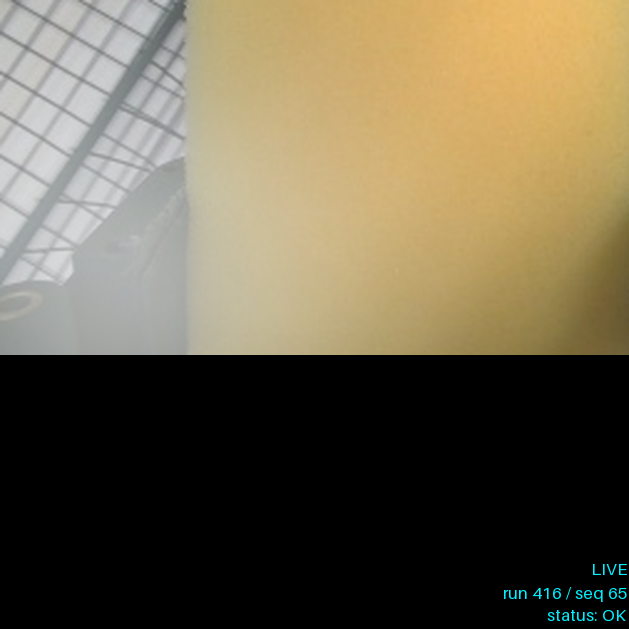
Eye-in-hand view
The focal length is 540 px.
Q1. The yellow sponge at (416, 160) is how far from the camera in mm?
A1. Roughly 72 mm

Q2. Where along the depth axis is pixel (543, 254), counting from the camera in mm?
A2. Roughly 72 mm

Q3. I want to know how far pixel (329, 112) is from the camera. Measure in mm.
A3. Roughly 72 mm

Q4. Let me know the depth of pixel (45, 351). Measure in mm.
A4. Roughly 60 mm

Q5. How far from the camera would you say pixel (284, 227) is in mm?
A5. Roughly 75 mm

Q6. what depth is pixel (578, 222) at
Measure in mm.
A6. Roughly 72 mm

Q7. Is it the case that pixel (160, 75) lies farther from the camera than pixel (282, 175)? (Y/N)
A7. Y

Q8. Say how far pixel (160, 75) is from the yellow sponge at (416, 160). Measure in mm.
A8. Roughly 155 mm

